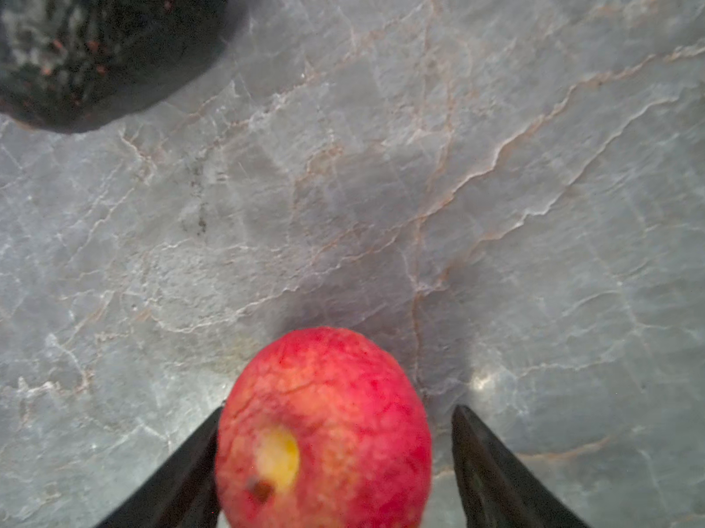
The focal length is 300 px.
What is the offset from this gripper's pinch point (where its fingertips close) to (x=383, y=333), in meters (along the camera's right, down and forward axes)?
(0.016, -0.024, 0.013)

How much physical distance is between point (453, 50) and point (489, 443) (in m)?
0.111

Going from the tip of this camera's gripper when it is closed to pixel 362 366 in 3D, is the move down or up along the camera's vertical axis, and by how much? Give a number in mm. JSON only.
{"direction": "up", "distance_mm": 24}

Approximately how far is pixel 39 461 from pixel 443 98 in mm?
217

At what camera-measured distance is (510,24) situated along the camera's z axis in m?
0.096

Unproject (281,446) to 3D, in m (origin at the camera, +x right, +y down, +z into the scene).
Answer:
(-0.016, 0.037, 0.066)

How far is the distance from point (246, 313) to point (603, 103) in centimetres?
13.8

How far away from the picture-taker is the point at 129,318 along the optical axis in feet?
0.387

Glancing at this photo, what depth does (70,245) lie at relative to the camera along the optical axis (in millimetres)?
118

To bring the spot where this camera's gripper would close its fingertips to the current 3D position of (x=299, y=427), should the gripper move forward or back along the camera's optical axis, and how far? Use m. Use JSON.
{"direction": "back", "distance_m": 0.031}

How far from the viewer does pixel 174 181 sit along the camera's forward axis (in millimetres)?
111

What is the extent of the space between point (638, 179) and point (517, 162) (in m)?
0.037

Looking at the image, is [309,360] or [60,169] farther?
[60,169]

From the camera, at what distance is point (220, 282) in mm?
113

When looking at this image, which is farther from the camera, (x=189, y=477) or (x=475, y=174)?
(x=475, y=174)

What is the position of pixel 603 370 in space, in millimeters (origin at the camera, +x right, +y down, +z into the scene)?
(83, 33, 103)

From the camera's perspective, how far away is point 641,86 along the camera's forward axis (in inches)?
3.72

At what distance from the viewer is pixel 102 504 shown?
0.127m

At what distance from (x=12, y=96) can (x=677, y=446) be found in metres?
0.221

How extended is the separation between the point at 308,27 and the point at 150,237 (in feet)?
0.311

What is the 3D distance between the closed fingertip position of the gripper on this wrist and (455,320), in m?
0.051

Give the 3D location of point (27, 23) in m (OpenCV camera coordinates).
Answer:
(-0.075, -0.052, 0.063)

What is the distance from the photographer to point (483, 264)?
103 mm

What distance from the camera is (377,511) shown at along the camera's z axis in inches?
2.46

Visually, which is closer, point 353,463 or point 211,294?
point 353,463
